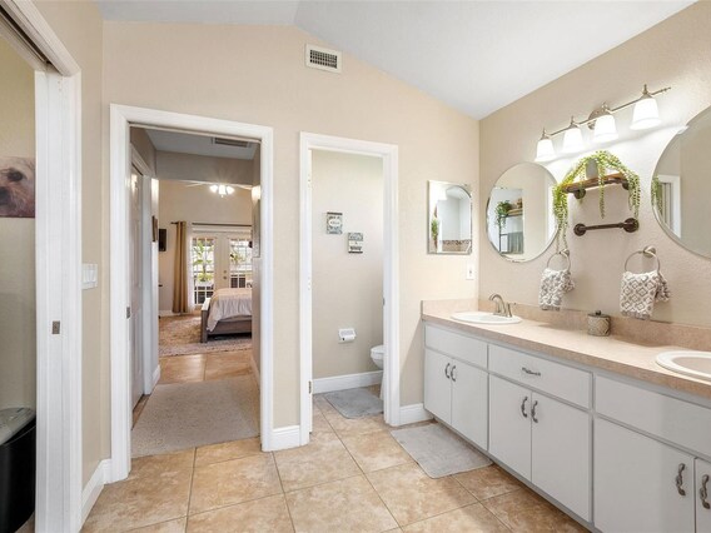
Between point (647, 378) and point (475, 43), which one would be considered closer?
point (647, 378)

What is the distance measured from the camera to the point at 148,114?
6.78 feet

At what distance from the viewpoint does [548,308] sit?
223 cm

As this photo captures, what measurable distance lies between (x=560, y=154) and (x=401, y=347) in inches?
67.5

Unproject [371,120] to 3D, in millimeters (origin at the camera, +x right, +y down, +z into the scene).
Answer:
(116, -1074, 2593)

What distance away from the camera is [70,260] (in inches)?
63.1

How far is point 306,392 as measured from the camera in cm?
241

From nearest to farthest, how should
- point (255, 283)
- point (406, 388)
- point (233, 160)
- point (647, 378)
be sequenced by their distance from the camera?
point (647, 378) → point (406, 388) → point (255, 283) → point (233, 160)

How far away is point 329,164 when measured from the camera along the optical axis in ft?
11.3

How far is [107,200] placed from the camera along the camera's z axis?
6.60 ft

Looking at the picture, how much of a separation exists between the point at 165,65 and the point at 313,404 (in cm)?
273

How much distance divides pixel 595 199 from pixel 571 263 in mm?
407

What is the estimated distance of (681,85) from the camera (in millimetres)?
1673

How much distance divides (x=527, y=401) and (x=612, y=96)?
5.77 ft

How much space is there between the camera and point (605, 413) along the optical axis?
4.85 ft

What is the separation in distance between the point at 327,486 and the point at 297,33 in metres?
2.84

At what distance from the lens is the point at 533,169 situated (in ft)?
8.09

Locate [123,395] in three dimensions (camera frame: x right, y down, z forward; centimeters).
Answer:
(-135, 76, 206)

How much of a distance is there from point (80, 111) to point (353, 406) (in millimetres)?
2709

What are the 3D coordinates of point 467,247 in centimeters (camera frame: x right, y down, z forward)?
(92, -16, 289)

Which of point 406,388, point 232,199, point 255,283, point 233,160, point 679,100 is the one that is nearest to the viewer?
point 679,100

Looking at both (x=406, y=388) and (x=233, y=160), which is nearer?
(x=406, y=388)

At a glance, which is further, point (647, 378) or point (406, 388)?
point (406, 388)
